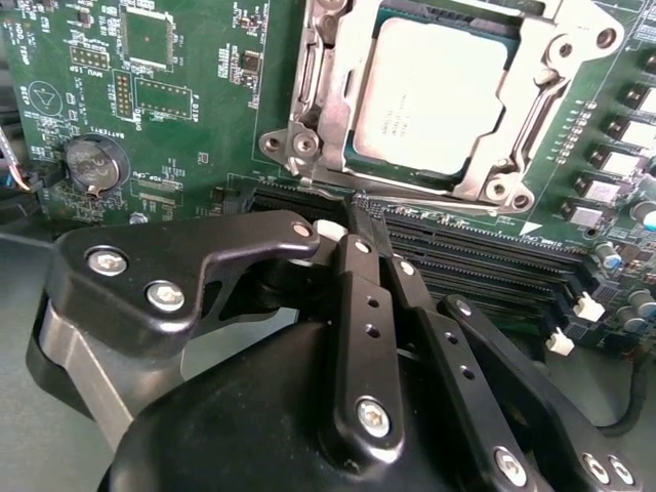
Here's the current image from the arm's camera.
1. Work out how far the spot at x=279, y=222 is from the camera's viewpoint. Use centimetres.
About 11.4 centimetres from the camera.
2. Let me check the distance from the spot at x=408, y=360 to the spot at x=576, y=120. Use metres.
Somewhere around 0.100 metres.
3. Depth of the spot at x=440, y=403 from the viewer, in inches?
Maybe 3.2 inches.
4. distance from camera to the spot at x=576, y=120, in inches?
The depth is 5.2 inches.
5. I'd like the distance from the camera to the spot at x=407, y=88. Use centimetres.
About 12.5 centimetres from the camera.
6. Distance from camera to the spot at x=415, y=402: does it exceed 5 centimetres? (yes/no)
Yes.
